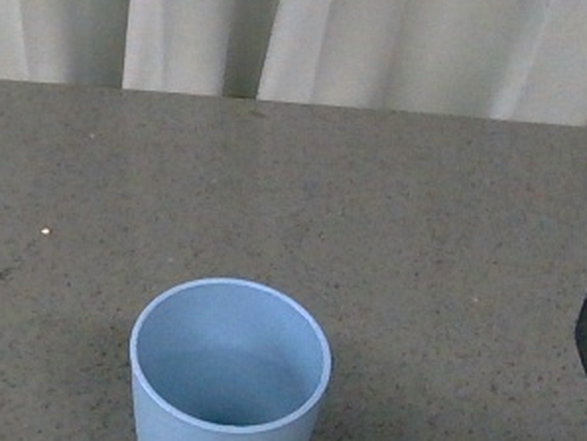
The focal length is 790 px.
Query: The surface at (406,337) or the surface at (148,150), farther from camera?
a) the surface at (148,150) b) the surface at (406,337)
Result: a) the surface at (148,150)
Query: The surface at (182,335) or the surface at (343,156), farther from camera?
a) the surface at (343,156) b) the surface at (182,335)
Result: a) the surface at (343,156)
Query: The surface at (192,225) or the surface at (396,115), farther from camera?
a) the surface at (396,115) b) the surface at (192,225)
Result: a) the surface at (396,115)
